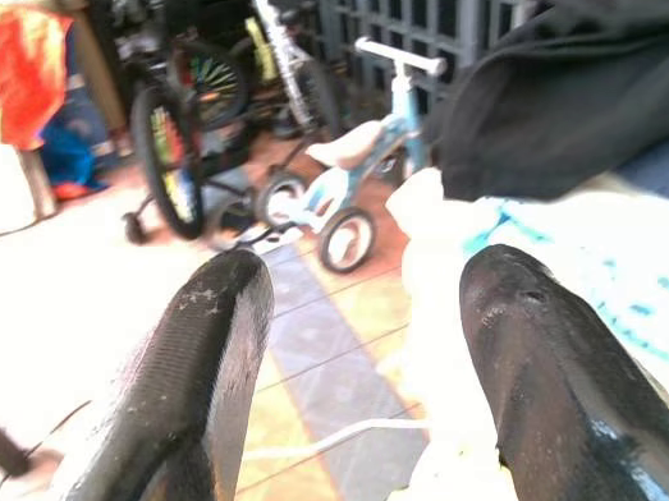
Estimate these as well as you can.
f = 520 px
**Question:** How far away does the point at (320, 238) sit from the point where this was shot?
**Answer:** roughly 46.8 inches

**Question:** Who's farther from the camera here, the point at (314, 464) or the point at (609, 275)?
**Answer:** the point at (314, 464)

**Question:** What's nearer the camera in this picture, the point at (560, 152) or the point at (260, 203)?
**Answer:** the point at (560, 152)

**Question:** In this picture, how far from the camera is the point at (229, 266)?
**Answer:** roughly 3.3 inches

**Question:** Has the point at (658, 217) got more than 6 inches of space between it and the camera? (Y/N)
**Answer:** Y

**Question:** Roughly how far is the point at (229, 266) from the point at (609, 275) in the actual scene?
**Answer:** roughly 7.2 inches

